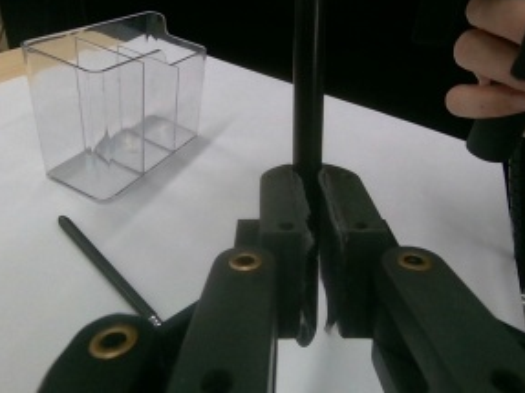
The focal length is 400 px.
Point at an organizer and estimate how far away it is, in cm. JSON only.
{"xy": [114, 74], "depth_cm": 23.7}
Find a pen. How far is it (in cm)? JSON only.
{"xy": [132, 297], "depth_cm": 22.1}
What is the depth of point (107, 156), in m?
0.26
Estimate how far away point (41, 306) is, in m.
0.21
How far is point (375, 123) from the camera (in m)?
0.47
